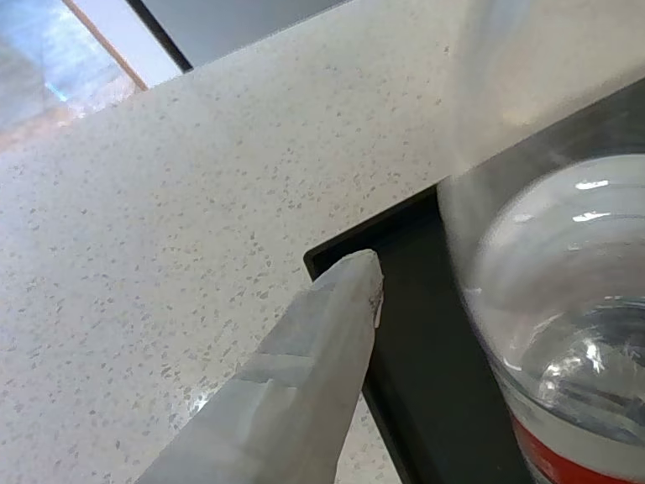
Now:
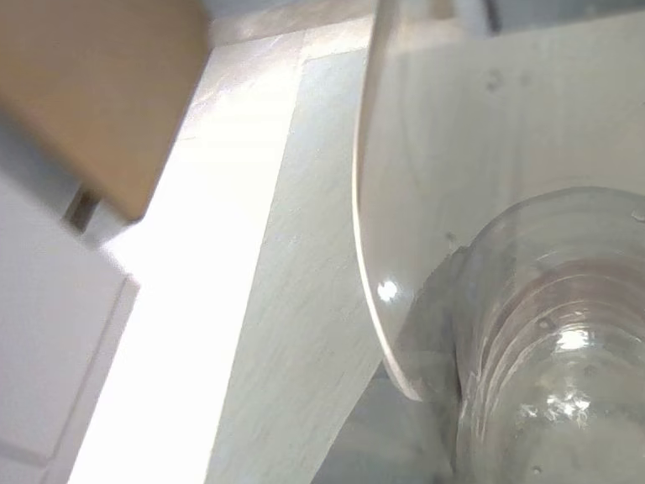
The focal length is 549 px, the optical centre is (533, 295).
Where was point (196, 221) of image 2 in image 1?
out of view
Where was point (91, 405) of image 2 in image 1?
out of view
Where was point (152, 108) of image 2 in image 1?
out of view
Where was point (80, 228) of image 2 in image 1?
out of view
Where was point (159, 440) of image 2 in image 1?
out of view
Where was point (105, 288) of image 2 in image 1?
out of view
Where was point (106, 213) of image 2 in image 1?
out of view
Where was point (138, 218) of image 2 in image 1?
out of view
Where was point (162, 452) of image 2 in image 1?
out of view
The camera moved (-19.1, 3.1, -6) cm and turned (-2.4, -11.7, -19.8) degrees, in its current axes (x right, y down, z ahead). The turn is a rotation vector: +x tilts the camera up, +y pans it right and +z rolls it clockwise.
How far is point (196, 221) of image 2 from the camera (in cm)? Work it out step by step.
Match in image 1: out of view, so can't triangulate
Depth ~ 178.6 cm
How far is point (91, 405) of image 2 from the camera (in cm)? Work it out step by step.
Match in image 1: out of view, so can't triangulate
Depth ~ 137.7 cm
